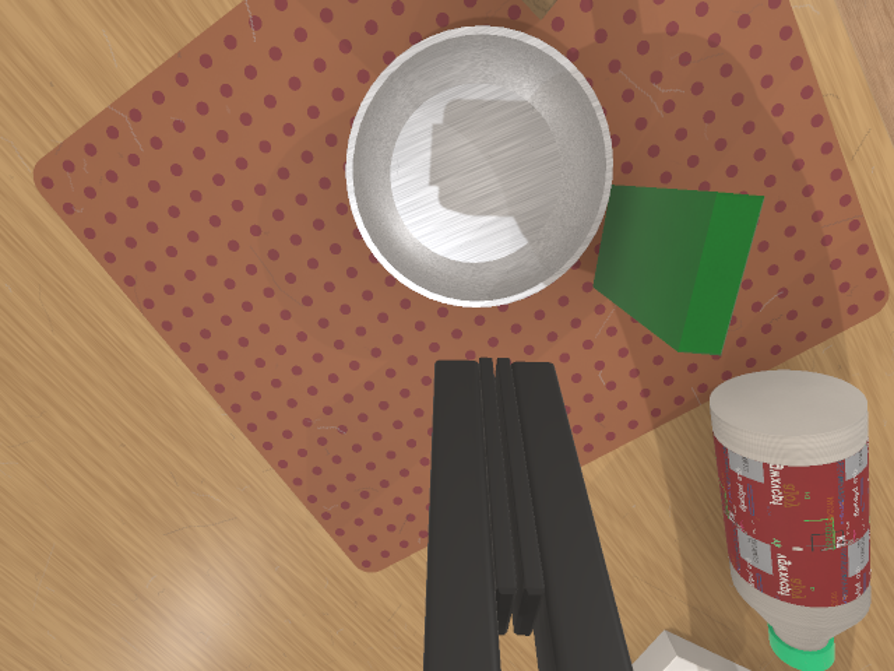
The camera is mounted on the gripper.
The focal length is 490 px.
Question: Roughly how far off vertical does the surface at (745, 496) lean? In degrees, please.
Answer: 24

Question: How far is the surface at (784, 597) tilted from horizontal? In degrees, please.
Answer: 41

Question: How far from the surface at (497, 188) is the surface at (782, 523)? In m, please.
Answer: 0.198

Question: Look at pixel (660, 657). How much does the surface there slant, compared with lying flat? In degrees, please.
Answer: 90

